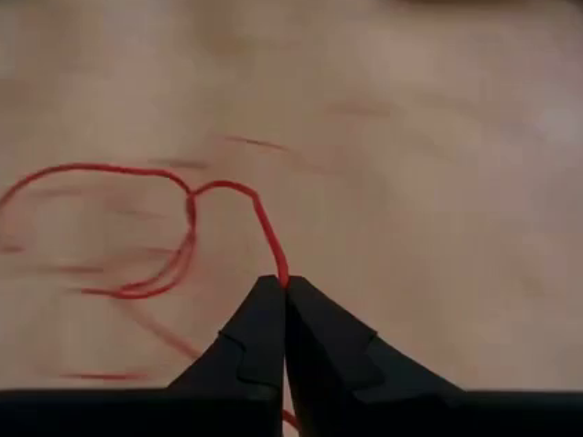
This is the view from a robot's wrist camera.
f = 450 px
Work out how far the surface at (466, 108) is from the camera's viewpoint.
38.1 centimetres
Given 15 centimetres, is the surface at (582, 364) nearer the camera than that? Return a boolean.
false
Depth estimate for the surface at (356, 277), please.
29.2 centimetres
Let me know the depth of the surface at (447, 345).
27.2 centimetres
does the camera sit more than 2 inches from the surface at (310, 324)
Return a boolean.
true
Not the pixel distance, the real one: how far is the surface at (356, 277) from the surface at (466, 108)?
18.5 centimetres
